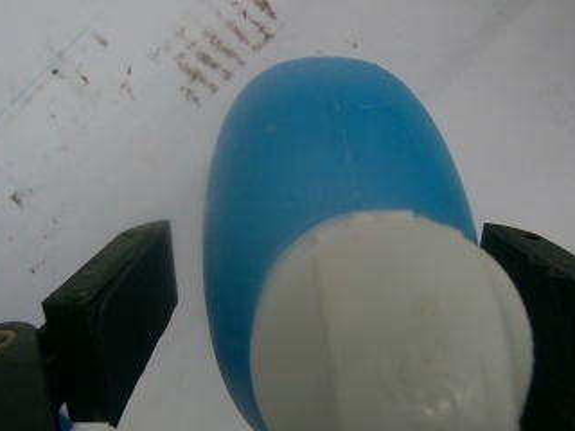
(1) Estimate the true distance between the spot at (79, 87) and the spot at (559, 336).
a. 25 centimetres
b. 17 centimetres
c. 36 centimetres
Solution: a
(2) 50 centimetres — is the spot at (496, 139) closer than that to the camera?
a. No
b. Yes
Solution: b
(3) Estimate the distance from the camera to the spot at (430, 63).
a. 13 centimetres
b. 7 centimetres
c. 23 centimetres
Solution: c
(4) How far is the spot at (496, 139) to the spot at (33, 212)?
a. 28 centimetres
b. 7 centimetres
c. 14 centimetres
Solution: a
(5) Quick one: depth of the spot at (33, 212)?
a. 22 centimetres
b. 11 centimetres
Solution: a
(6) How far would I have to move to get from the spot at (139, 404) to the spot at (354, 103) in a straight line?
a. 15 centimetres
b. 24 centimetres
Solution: b
